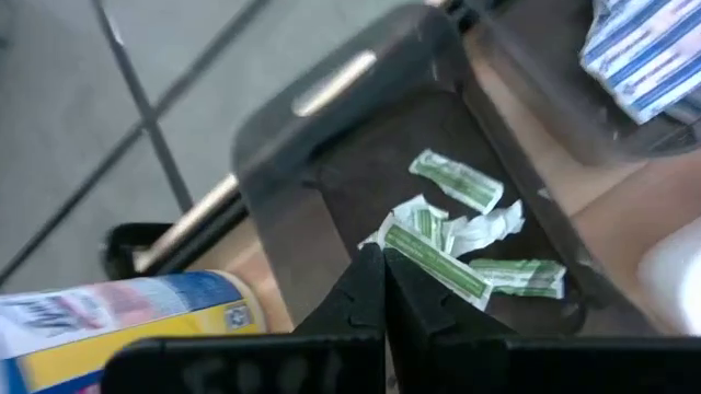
The width of the green-and-white packet near (x=475, y=189) is 23 millimeters.
Measured from the camera, the small green-striped packet near (x=398, y=236) is 233 millimeters away.
From the viewpoint of this photo, the white packet near (x=473, y=234) is 221 millimeters away.
The span of the green-and-white packet near (x=475, y=189) along its longest direction is 60 millimeters.
The z-distance from the camera to the green-and-white packet near (x=475, y=189) is 224 millimeters.
